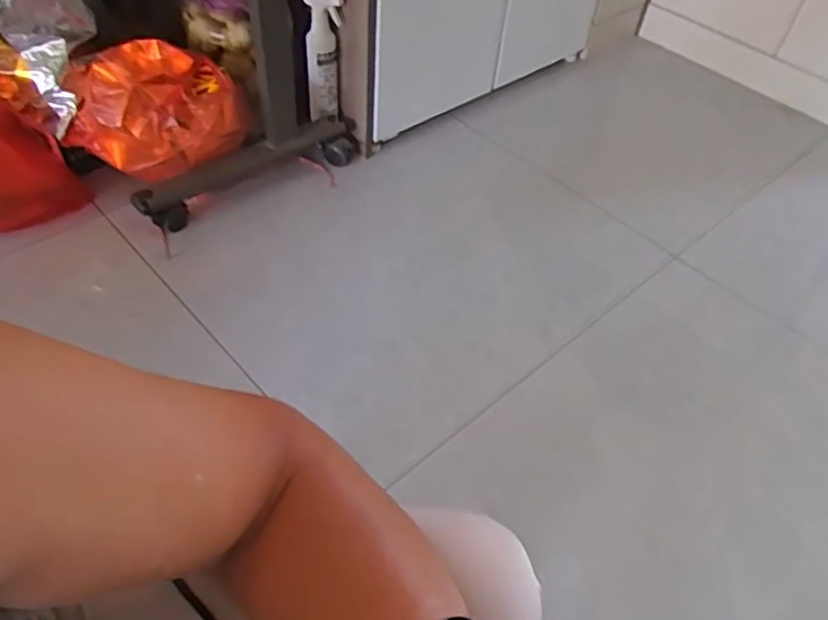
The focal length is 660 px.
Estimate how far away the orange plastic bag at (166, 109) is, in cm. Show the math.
Opposite edges: (67, 129), (249, 128)
Physical size ≈ 34.3 cm
Size in pixels = √((249 - 67)² + (129 - 128)²) = 182 px
Depth = focal length · physical size / size in pixels = 660 · 34.3 / 182 = 124.4 cm
